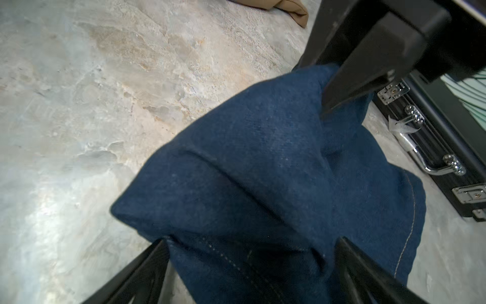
Teleop question: on the wrist feed, do I drive up or down to aim at the denim near (x=262, y=171)?
up
right of the claw: the black hard case near (x=434, y=147)?
Yes
How far in front of the end effector tip, along its axis, is the black hard case near (x=434, y=147) (meters)? A rough figure will do. Leave out the unit.
0.20
What is the depth value of the denim near (x=262, y=171) (meters)? A rough figure will do. Leave out the unit.
0.09
